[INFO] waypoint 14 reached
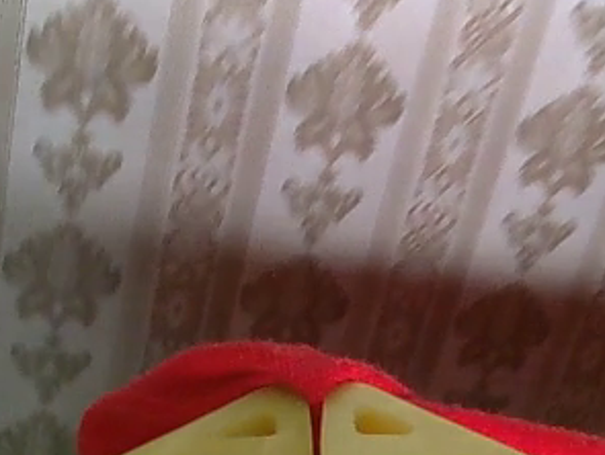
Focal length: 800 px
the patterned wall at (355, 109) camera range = 0.45m
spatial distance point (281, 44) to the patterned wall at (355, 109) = 0.06m
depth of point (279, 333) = 0.52m
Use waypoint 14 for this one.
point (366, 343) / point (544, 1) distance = 0.24m
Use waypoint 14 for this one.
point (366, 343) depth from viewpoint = 0.53m
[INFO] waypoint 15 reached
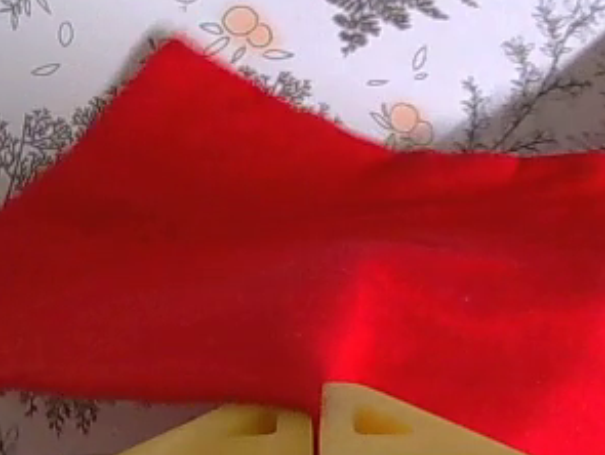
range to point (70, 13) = 0.23m
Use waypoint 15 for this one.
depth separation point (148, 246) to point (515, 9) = 0.06m
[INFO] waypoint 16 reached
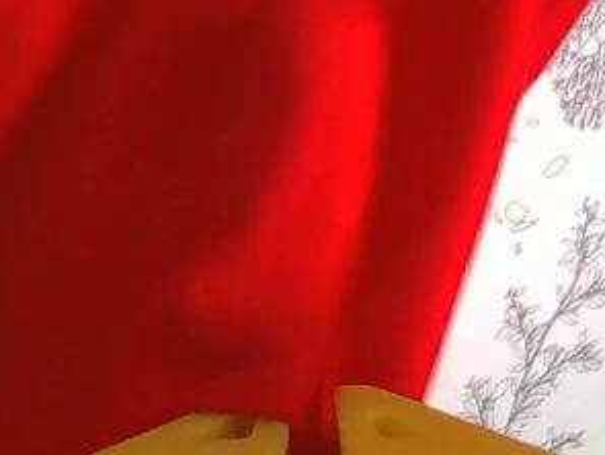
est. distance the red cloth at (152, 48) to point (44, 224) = 0.04m
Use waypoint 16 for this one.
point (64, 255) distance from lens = 0.16m
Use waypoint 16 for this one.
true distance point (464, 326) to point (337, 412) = 0.14m
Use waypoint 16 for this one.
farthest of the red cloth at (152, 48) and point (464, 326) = point (464, 326)
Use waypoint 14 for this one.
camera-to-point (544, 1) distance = 0.44m
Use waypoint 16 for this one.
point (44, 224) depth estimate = 0.17m
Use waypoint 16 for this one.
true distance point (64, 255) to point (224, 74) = 0.05m
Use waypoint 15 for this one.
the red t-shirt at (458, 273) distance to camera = 0.22m
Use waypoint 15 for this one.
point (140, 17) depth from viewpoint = 0.23m
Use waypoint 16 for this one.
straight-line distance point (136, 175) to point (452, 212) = 0.06m
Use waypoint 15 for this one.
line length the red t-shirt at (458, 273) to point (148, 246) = 0.08m
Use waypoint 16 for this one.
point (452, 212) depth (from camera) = 0.15m
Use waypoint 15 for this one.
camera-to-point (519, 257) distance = 0.24m
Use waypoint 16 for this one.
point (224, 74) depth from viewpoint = 0.15m
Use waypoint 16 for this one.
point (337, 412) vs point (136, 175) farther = point (136, 175)
